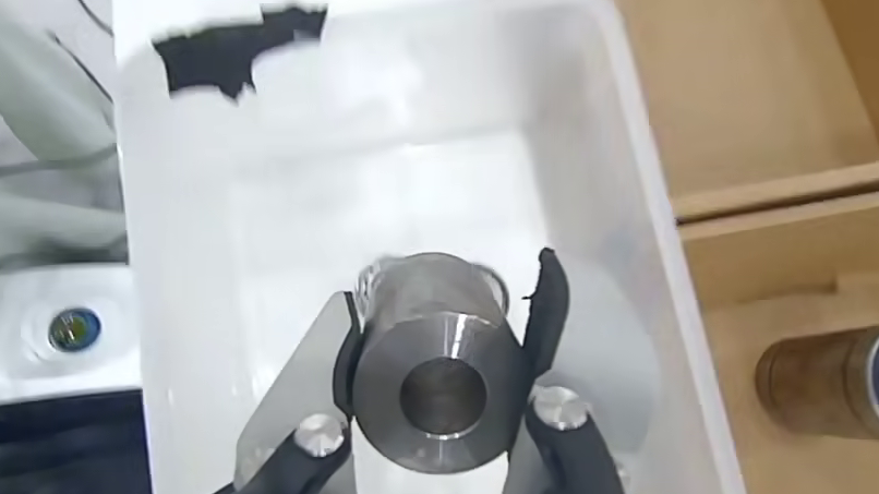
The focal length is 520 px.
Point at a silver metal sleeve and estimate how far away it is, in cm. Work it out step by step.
Position in the image: (431, 383)
Edge pixels: (359, 359), (524, 368)
Size in the image = √((524 - 359)² + (368 - 359)²) = 165 px
Real size ≈ 3.3 cm
Distance from the camera = focal length × real size / size in the image = 520 × 3.3 / 165 = 10.4 cm
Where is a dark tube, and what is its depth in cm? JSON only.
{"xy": [863, 389], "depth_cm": 19.9}
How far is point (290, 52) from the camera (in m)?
0.203
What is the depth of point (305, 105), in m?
0.240
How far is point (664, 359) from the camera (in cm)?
19.3
